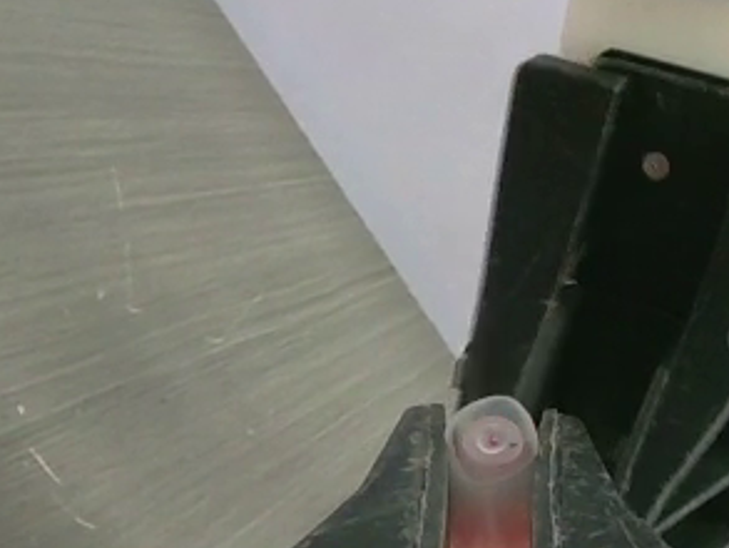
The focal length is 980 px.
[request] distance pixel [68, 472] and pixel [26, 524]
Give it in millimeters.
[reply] 32
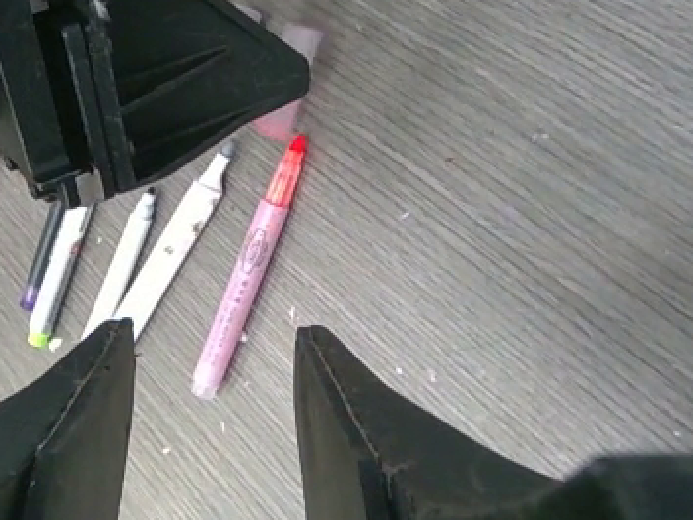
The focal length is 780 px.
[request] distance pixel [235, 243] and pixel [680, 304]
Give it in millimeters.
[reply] 150
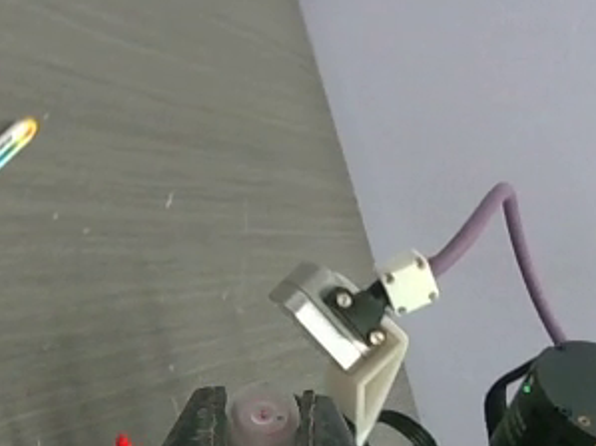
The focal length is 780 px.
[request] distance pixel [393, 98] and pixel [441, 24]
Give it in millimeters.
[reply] 85
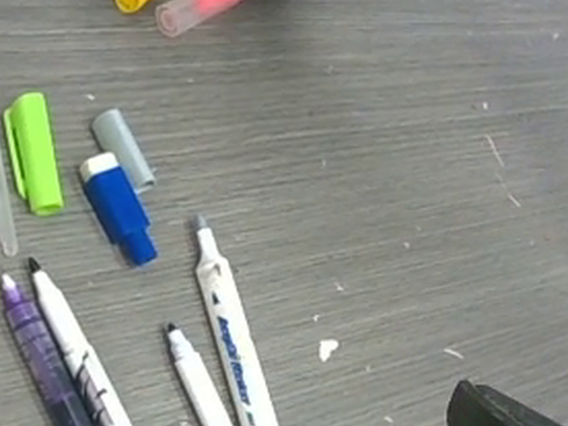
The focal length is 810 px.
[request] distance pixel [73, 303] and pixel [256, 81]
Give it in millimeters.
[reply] 131
